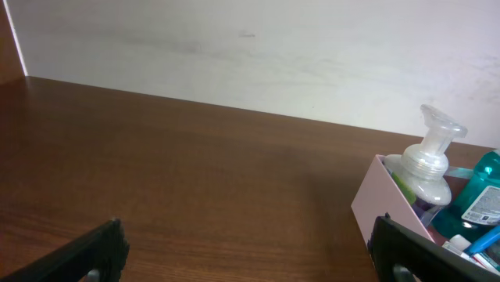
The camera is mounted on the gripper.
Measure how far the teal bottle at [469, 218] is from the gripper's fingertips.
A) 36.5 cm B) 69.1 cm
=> A)
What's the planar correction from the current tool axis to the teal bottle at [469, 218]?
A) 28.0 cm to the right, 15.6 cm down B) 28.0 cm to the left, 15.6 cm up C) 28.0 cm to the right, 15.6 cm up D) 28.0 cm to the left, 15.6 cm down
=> A)
